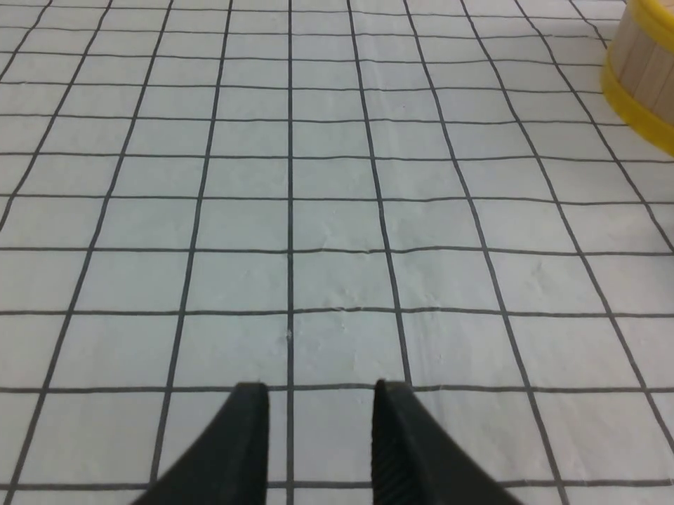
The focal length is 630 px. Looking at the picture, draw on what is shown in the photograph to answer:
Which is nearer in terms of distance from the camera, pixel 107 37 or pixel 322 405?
pixel 322 405

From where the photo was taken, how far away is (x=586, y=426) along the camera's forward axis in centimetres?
25.0

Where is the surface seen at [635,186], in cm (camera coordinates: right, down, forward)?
(16.8, -3.7, 37.1)

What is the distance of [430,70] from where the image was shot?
0.46m

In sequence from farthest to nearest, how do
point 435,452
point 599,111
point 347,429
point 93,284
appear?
point 599,111 > point 93,284 > point 347,429 > point 435,452

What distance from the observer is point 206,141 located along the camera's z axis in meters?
0.38

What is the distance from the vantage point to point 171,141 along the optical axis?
375mm

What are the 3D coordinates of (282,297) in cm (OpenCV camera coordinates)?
(-2.5, 2.0, 28.7)

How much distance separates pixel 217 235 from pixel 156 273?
0.126ft

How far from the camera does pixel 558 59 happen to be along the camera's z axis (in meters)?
0.48

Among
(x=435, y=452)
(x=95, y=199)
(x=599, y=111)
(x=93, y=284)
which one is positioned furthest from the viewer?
(x=599, y=111)

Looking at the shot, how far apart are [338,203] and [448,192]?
6.3 cm

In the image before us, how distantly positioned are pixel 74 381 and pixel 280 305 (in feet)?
0.30

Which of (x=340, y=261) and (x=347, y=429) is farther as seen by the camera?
(x=340, y=261)

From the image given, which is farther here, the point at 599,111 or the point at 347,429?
the point at 599,111

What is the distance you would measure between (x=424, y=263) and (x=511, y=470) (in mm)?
110

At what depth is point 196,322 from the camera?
0.27 meters

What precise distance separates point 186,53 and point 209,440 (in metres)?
0.41

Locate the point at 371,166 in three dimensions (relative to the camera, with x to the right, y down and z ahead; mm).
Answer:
(20, -50, 369)

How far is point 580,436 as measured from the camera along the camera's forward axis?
24.6 centimetres

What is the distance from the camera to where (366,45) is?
0.48m

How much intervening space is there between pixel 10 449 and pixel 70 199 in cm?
14.7

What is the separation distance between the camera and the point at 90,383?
245 millimetres
